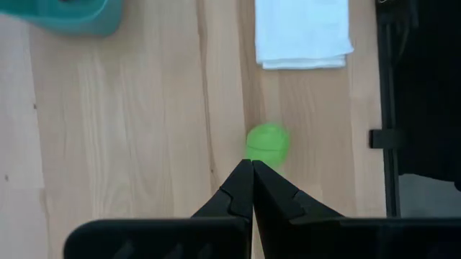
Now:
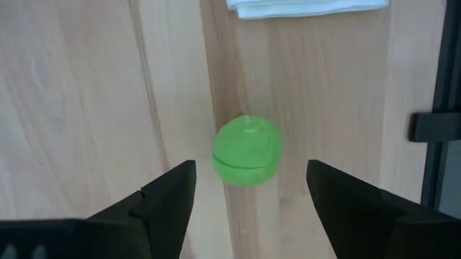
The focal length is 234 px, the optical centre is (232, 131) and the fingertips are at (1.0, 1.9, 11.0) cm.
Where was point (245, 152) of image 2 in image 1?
[267, 141]
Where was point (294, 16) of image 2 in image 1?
[294, 68]
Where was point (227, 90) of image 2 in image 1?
[254, 110]
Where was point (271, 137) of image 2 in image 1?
[283, 134]
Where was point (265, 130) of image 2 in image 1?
[279, 130]
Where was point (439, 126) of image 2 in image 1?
[386, 138]
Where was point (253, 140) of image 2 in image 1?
[272, 135]
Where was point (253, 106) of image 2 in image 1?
[269, 120]
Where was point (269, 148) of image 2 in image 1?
[281, 139]
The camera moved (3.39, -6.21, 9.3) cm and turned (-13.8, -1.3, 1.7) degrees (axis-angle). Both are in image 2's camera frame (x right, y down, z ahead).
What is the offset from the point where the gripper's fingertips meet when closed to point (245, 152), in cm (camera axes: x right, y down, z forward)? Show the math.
Match in image 1: (267, 141)
Lens distortion: small
Without the rotation = (267, 141) rotated by (13.8, 1.3, -1.7) degrees = (273, 83)
Shift in y = 83 − 152 = -69 px
Pixels from centre = 83 − 131 = -48 px
Depth = (focal length × move down − pixels from centre × move ahead) ÷ shift = (234 × (-6.21) − (-48) × 9.3) ÷ (-69) = (-1453.14 − (-446.4)) ÷ (-69) = -1006.74 ÷ (-69) = 14.6 cm
Right of the camera = (x − centre x) × depth ÷ focal length = (245 − 232) × 14.6 ÷ 234 = 0.8 cm
Down from the camera = (y − centre y) × depth ÷ focal length = (152 − 131) × 14.6 ÷ 234 = 1.3 cm
Offset = (right, down, depth) − fingertips = (0.8, 1.3, 14.6) − (1.0, 1.9, 11.0) = (-0.2, -0.6, 3.6) cm
Is that point where the fingertips would close? no
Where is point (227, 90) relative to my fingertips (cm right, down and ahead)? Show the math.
Match in image 1: (254, 110)
Lens distortion: small
Without the rotation = (254, 110) rotated by (13.8, 1.3, -1.7) degrees = (259, 50)
Shift in y = 50 − 90 = -40 px
Pixels from centre = 50 − 131 = -81 px
Depth = (focal length × move down − pixels from centre × move ahead) ÷ shift = (234 × (-6.21) − (-81) × 9.3) ÷ (-40) = (-1453.14 − (-753.3)) ÷ (-40) = -699.84 ÷ (-40) = 17.5 cm
Right of the camera = (x − centre x) × depth ÷ focal length = (227 − 232) × 17.5 ÷ 234 = -0.4 cm
Down from the camera = (y − centre y) × depth ÷ focal length = (90 − 131) × 17.5 ÷ 234 = -3.1 cm
Offset = (right, down, depth) − fingertips = (-0.4, -3.1, 17.5) − (1.0, 1.9, 11.0) = (-1.4, -5.0, 6.5) cm
Is that point where the fingertips would close? no
